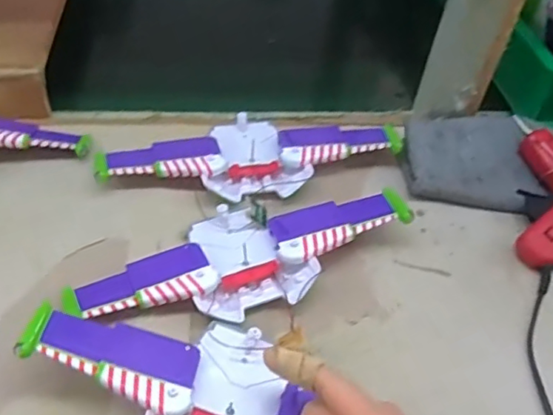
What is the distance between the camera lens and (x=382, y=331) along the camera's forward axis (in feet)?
1.502

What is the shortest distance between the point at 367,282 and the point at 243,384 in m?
0.147

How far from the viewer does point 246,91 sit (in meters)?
1.054

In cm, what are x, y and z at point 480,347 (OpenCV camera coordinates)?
(15.9, 11.1, 45.7)

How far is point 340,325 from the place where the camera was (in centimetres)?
45.7

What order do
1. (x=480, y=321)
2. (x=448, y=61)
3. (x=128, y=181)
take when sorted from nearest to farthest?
(x=480, y=321) → (x=128, y=181) → (x=448, y=61)

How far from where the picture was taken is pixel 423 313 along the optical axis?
0.471m

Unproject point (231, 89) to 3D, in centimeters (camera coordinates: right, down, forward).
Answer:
(-8.6, -21.9, 105.7)

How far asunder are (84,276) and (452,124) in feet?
1.288

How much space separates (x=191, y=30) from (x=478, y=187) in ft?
2.142

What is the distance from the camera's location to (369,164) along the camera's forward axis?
1.893ft

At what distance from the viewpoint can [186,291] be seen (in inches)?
17.11

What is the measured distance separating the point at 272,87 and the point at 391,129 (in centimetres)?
49.2

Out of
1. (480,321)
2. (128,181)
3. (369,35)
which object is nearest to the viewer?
(480,321)

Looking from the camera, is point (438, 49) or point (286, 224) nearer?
point (286, 224)

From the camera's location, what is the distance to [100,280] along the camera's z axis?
449 millimetres

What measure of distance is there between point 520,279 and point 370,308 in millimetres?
141

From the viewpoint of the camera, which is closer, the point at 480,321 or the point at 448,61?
the point at 480,321

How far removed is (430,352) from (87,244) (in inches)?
11.78

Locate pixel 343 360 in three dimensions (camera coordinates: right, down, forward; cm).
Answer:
(5.2, 12.0, 44.3)

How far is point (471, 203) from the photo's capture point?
21.63 inches

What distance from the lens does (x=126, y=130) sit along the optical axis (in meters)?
0.584

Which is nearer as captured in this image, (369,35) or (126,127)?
(126,127)
